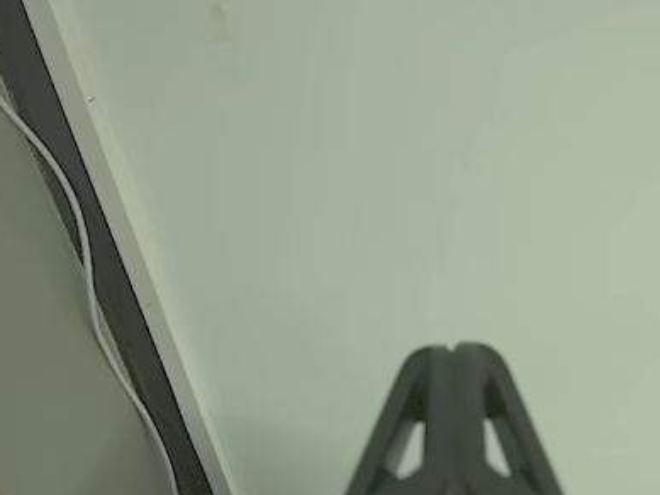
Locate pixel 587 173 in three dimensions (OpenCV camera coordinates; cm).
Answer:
(19.4, -5.5, 61.4)

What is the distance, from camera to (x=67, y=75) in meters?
0.677

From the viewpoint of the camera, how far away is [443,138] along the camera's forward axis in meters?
0.630

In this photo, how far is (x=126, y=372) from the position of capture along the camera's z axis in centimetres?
82.3

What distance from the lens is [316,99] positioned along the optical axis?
0.641 metres

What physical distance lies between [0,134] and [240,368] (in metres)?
0.292

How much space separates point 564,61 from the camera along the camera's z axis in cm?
57.6

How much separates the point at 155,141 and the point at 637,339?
431 mm

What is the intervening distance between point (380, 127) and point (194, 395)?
353 mm

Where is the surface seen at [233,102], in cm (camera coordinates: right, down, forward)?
(-7.2, -10.9, 66.0)

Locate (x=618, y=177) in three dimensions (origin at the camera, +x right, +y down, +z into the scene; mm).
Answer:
(216, -53, 609)

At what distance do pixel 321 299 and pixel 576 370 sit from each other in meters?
0.235

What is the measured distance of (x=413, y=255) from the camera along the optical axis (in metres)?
0.693

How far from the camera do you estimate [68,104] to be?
27.17 inches

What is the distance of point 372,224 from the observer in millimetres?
687

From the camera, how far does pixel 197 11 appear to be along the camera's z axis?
62.8cm
